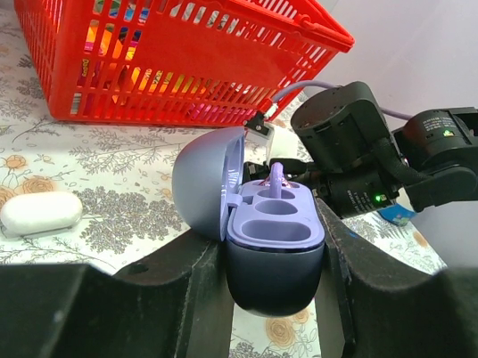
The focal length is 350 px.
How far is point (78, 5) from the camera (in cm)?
32.9
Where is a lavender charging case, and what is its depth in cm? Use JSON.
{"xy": [272, 235], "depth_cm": 9.9}
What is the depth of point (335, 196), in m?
0.317
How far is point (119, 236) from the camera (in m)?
0.379
